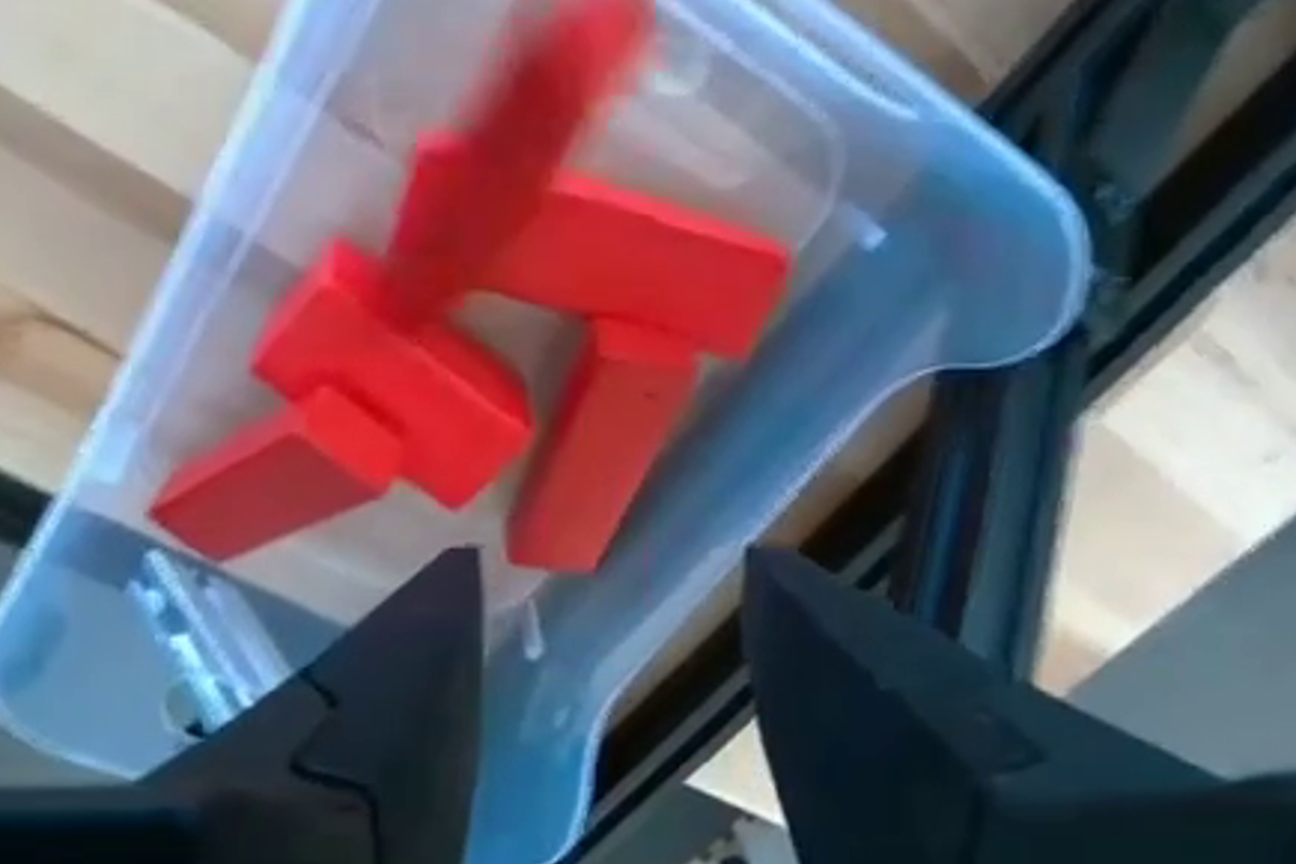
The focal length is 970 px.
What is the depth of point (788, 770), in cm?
9.1
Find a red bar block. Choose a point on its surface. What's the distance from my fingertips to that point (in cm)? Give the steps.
Where the fingertips would meet: pixel (622, 586), depth ≈ 10.9 cm
Red bar block: pixel (430, 382), depth ≈ 21.5 cm
Forward = object depth − fingertip depth = 21.5 − 10.9 = 10.6 cm
Right of the fingertips ≈ -3.2 cm
Down from the fingertips ≈ -2.7 cm
Distance = √(forward² + right² + down²) = √(10.6² + (-3.2)² + (-2.7)²) = 11.4 cm
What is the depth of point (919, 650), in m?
0.078
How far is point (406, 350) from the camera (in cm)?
21.2
